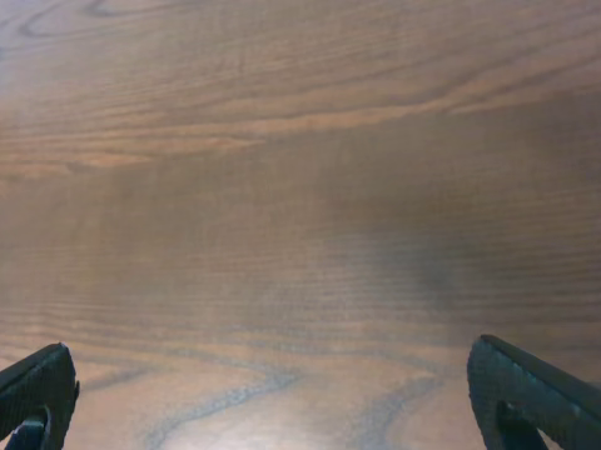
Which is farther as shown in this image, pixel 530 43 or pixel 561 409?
pixel 530 43

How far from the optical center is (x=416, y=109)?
0.312 m

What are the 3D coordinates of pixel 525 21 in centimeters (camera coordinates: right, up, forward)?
(16.8, 15.3, 31.9)

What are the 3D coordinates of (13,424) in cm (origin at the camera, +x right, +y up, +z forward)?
(-5.5, -3.8, 7.2)

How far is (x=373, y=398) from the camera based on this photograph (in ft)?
0.795

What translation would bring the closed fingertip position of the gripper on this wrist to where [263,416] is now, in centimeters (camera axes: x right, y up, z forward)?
(-1.4, -8.5, 15.7)

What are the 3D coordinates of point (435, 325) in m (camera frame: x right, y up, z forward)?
(0.080, -0.060, 0.251)

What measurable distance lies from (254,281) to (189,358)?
0.070 m

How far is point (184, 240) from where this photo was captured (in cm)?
31.6

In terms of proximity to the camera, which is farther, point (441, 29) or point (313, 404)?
point (441, 29)

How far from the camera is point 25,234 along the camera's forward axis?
0.361 meters

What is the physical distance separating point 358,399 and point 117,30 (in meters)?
0.459

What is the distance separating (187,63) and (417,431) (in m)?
0.368

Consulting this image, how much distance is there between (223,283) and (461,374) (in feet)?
0.533

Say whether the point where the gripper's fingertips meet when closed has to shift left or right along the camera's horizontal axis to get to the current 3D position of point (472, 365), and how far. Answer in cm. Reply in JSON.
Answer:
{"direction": "right", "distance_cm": 4.7}

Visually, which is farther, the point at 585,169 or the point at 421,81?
the point at 421,81

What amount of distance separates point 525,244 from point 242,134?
222 mm

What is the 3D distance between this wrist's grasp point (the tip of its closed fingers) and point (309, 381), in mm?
172

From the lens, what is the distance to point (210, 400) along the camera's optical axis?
10.35 inches

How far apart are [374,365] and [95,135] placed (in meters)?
0.335

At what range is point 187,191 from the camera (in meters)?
0.334

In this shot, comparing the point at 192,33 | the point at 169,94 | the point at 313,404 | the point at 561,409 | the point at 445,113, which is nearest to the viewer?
the point at 561,409

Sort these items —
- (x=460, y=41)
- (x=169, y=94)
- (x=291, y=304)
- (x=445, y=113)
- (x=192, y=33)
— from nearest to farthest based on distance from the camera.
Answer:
(x=291, y=304)
(x=445, y=113)
(x=460, y=41)
(x=169, y=94)
(x=192, y=33)

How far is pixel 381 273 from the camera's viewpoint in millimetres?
270

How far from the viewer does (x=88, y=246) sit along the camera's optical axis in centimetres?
33.7

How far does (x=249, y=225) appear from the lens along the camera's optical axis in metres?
0.307

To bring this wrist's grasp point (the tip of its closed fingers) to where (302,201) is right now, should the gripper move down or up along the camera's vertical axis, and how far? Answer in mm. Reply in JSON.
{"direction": "up", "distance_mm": 52}
